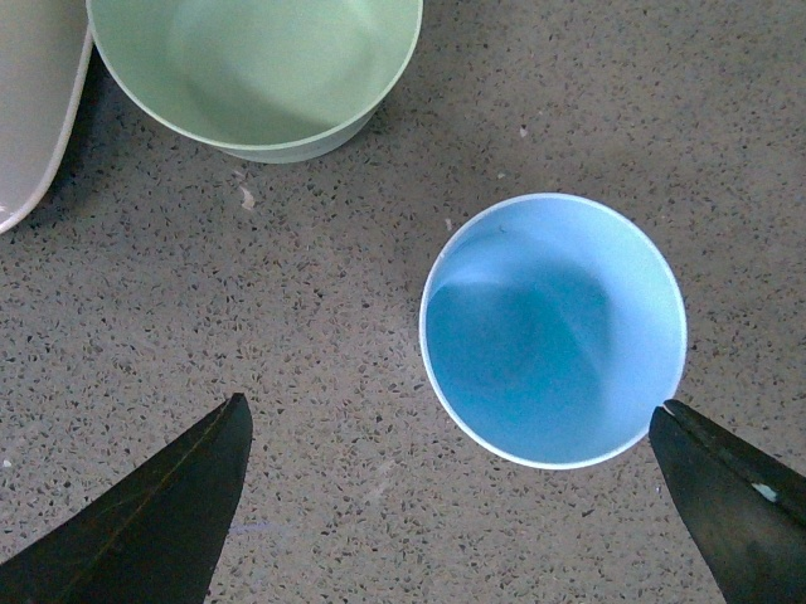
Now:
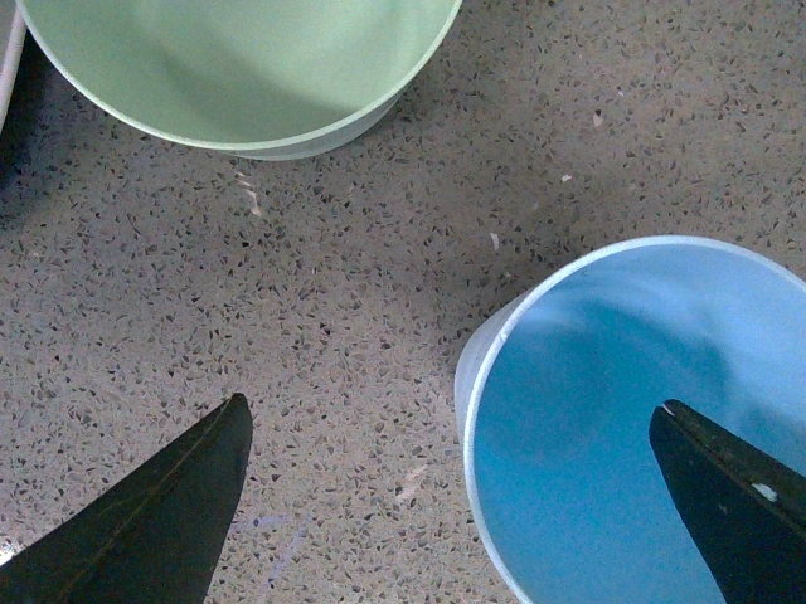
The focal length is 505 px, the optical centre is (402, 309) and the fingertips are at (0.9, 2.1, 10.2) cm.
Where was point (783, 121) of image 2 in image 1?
[661, 132]
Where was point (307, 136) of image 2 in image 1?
[306, 141]
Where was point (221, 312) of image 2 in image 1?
[235, 282]
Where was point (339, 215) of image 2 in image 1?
[327, 206]
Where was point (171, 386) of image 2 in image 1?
[196, 341]
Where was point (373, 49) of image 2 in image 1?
[351, 79]
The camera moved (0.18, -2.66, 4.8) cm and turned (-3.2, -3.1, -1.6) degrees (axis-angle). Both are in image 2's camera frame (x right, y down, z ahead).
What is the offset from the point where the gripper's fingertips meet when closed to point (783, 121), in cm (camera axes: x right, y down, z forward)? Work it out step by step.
In image 1: (661, 132)
Lens distortion: small
With the camera's turn undone = (661, 132) rotated by (3.2, 3.1, 1.6) degrees = (708, 102)
Disparity in x = 708 − 783 = -75 px
Pixels from centre = 708 − 402 = 306 px
Depth = (focal length × move right − pixels from centre × move ahead) ÷ disparity = (505 × 0.18 − 306 × 4.8) ÷ (-75) = (90.9 − 1468.8) ÷ (-75) = -1377.9 ÷ (-75) = 18.4 cm
Right of the camera ≈ 14.1 cm
Down from the camera ≈ -6.9 cm
From the fingertips = (right, down, depth) − fingertips = (14.1, -6.9, 18.4) − (0.9, 2.1, 10.2) = (13.2, -9.0, 8.2) cm
Is that point where the fingertips would close? no
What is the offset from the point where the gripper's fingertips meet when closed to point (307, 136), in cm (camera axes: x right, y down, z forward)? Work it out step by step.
In image 1: (306, 141)
Lens distortion: small
With the camera's turn undone = (306, 141) rotated by (3.2, 3.1, 1.6) degrees = (338, 108)
Disparity in x = 338 − 307 = 31 px
Pixels from centre = 338 − 402 = -64 px
Depth = (focal length × move right − pixels from centre × move ahead) ÷ disparity = (505 × 0.18 − (-64) × 4.8) ÷ 31 = (90.9 − (-307.2)) ÷ 31 = 398.1 ÷ 31 = 12.8 cm
Right of the camera = (x − centre x) × depth ÷ focal length = (307 − 402) × 12.8 ÷ 505 = -2.4 cm
Down from the camera = (y − centre y) × depth ÷ focal length = (136 − 309) × 12.8 ÷ 505 = -4.4 cm
From the fingertips = (right, down, depth) − fingertips = (-2.4, -4.4, 12.8) − (0.9, 2.1, 10.2) = (-3.3, -6.5, 2.6) cm
Is that point where the fingertips would close? no
